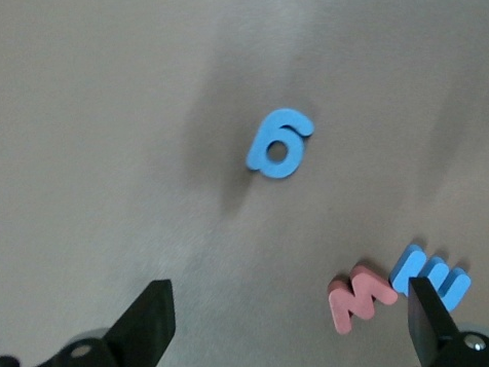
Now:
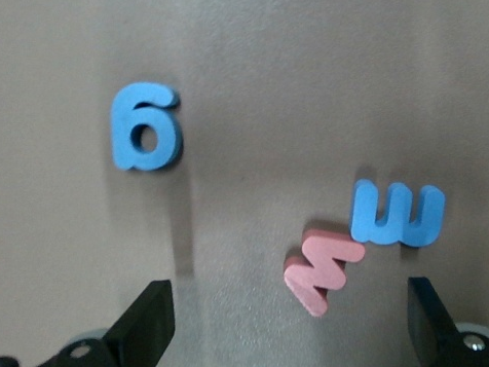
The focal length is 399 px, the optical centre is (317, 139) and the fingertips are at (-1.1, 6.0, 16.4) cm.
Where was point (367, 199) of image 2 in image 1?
[415, 263]
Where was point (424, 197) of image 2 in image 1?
[456, 277]
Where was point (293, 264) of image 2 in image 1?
[340, 288]
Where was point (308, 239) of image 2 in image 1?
[360, 273]
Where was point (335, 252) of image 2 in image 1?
[375, 291]
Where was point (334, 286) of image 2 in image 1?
[363, 316]
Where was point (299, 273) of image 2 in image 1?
[341, 296]
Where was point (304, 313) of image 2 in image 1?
[331, 327]
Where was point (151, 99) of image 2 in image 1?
[296, 126]
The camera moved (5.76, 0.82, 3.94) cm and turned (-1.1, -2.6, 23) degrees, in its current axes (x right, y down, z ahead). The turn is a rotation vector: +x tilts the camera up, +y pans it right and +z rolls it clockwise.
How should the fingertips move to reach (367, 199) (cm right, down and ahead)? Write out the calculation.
In image 1: (415, 263)
Lens distortion: small
With the camera's turn undone = (415, 263) rotated by (1.1, 2.6, -23) degrees = (473, 205)
Parallax in x = 473 - 367 = 106 px
Pixels from centre = 473 - 317 = 156 px
Depth = (focal length · move right - pixels from centre · move ahead) / parallax = (399 · 5.76 - 156 · 3.94) / 106 = (2298.24 - 614.64) / 106 = 1683.6 / 106 = 15.9 cm
Right of the camera = (x - centre x) · depth / focal length = (367 - 317) · 15.9 / 399 = 2.0 cm
Down from the camera = (y - centre y) · depth / focal length = (199 - 139) · 15.9 / 399 = 2.4 cm
From the fingertips = (right, down, depth) - fingertips = (2.0, 2.4, 15.9) - (-1.1, 6.0, 16.4) = (3.1, -3.6, -0.5) cm
Would closing now pinch that exact spot? no
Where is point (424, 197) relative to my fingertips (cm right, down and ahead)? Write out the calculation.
In image 1: (456, 277)
Lens distortion: small
With the camera's turn undone = (456, 277) rotated by (1.1, 2.6, -23) degrees = (518, 202)
Parallax in x = 518 - 424 = 94 px
Pixels from centre = 518 - 317 = 201 px
Depth = (focal length · move right - pixels from centre · move ahead) / parallax = (399 · 5.76 - 201 · 3.94) / 94 = (2298.24 - 791.94) / 94 = 1506.3 / 94 = 16.0 cm
Right of the camera = (x - centre x) · depth / focal length = (424 - 317) · 16.0 / 399 = 4.3 cm
Down from the camera = (y - centre y) · depth / focal length = (197 - 139) · 16.0 / 399 = 2.3 cm
From the fingertips = (right, down, depth) - fingertips = (4.3, 2.3, 16.0) - (-1.1, 6.0, 16.4) = (5.4, -3.7, -0.4) cm
Would closing now pinch that exact spot? no
